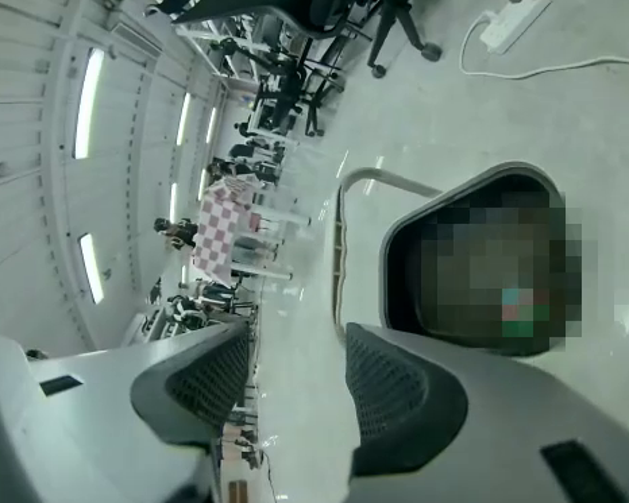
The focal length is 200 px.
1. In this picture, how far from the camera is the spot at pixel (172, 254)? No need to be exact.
I'd say 165 inches.
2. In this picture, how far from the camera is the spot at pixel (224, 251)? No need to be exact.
I'd say 55 inches.
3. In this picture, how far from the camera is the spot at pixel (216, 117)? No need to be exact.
I'd say 149 inches.
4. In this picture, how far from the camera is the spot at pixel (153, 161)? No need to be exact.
I'd say 123 inches.
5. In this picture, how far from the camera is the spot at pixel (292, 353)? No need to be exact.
I'd say 53 inches.
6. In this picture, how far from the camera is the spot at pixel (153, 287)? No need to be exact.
I'd say 164 inches.
